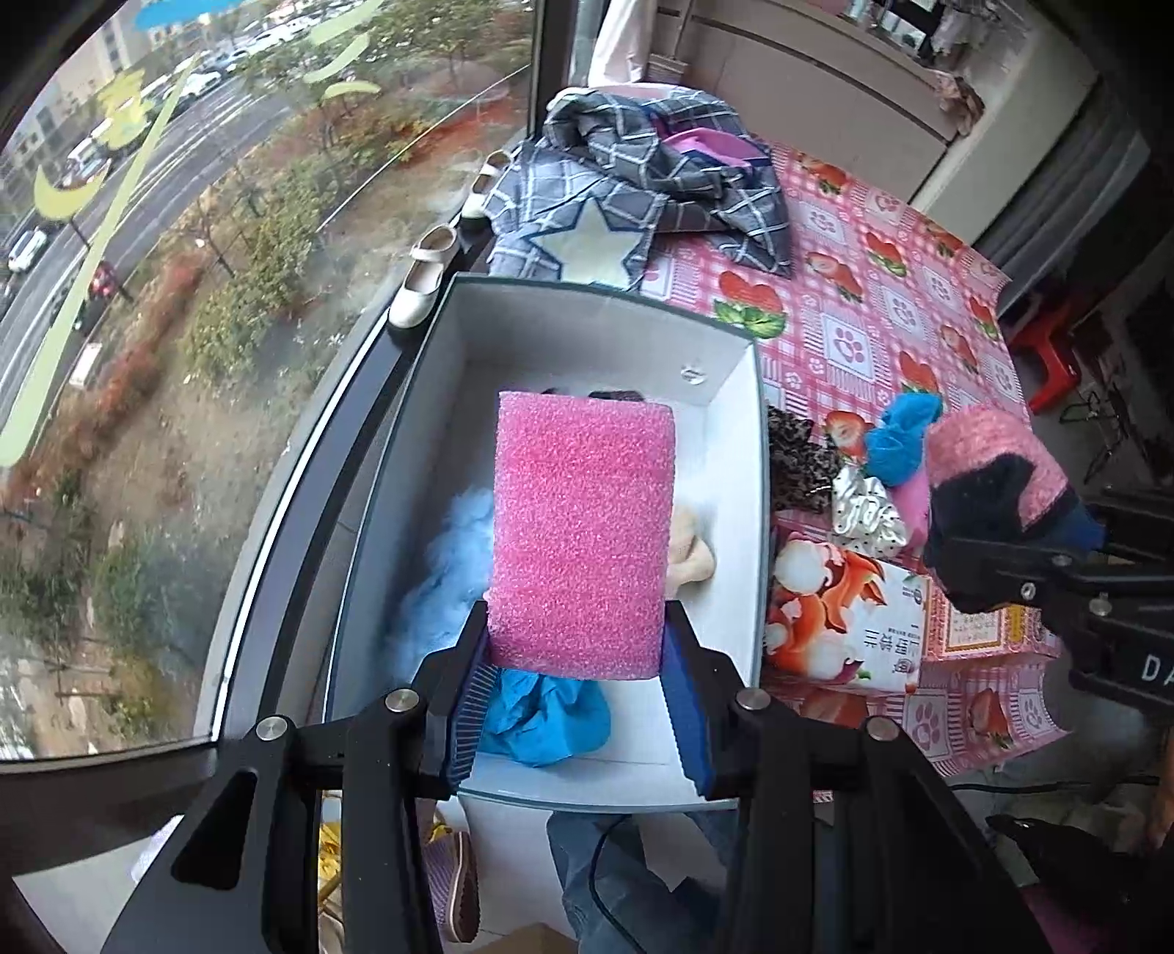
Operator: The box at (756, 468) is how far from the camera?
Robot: 24.1 cm
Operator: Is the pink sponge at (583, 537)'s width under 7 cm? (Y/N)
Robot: Y
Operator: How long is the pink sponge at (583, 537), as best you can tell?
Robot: 6.8 cm
